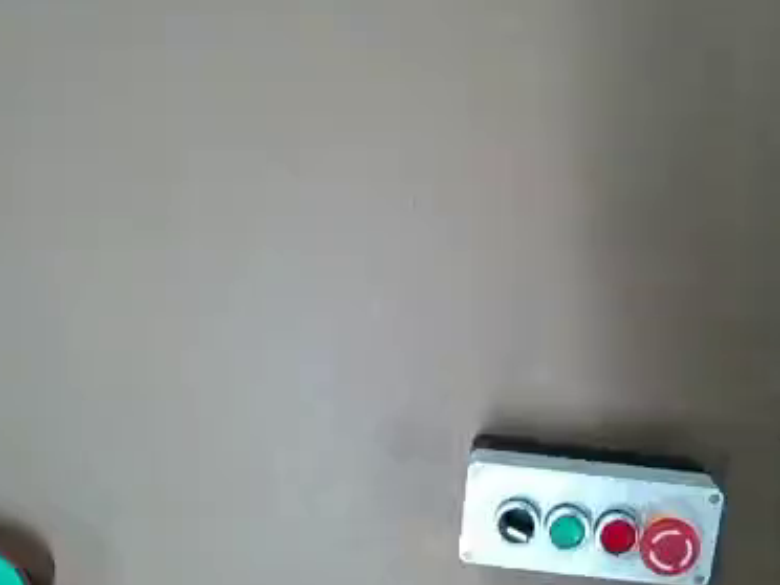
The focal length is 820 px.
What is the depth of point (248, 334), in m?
0.58
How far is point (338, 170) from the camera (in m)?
0.56
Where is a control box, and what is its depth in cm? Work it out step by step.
Location: (615, 516)
Edges: (466, 499), (720, 527)
Size in the image = √((720 − 466)² + (527 − 499)²) = 256 px
Physical size ≈ 16.9 cm
Distance = focal length × physical size ÷ size in the image = 820 × 16.9 ÷ 256 = 54.1 cm
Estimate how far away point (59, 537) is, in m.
0.61
